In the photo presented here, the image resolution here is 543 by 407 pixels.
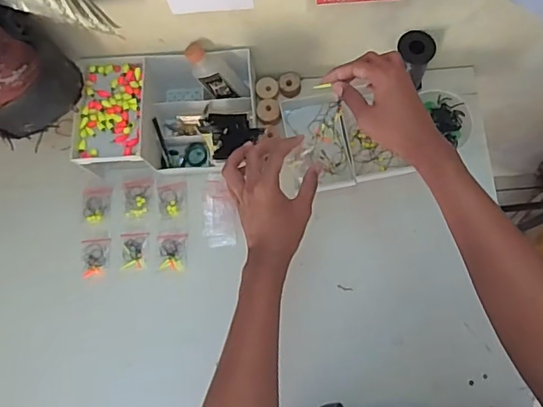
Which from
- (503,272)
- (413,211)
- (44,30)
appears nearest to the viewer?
(503,272)

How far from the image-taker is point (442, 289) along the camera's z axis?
690mm

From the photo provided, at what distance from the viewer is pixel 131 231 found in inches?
29.10

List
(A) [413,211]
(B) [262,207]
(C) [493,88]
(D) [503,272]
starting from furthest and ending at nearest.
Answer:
1. (C) [493,88]
2. (A) [413,211]
3. (B) [262,207]
4. (D) [503,272]

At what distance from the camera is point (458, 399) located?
66.0 centimetres

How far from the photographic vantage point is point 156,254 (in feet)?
2.40

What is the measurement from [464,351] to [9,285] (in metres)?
0.61

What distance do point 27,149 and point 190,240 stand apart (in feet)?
0.91

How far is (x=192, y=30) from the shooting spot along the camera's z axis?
2.123 feet

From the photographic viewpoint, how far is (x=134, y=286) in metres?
0.72

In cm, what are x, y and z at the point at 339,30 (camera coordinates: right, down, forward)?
(8.6, -22.0, 63.7)

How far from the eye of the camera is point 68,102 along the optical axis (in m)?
0.66

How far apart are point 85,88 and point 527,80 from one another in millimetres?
680

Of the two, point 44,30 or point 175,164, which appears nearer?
point 44,30

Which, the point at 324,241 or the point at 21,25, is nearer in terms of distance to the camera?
the point at 21,25

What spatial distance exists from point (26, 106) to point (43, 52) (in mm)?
66

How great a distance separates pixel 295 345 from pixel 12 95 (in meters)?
0.44

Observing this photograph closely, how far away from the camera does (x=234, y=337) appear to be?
0.51m

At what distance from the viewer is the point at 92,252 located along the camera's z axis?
2.417ft

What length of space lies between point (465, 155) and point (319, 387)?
1.174ft

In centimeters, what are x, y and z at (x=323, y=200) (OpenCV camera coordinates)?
(7.2, -0.6, 70.4)

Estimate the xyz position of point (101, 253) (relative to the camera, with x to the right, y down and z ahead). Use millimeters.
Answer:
(-229, 65, 736)
